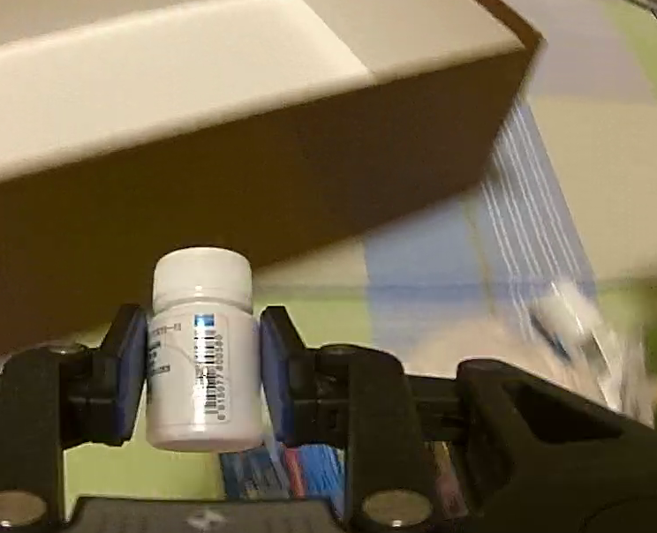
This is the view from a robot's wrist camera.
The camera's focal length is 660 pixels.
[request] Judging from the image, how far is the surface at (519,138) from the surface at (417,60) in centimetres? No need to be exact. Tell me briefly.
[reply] About 10cm, straight-line.
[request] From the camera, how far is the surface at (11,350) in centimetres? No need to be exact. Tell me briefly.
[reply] Roughly 28cm.
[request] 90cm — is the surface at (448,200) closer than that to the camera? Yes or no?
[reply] Yes.
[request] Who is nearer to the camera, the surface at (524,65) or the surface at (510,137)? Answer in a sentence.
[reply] Pretty sure it's the surface at (524,65).
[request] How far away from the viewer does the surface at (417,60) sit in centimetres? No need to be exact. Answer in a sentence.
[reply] That's 41cm.
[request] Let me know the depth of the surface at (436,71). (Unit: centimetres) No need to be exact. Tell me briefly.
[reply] 28cm or so.
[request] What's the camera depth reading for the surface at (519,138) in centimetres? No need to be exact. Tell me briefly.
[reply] About 45cm from the camera.
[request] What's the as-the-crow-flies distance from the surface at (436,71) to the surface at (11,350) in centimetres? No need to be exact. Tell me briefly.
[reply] roughly 24cm
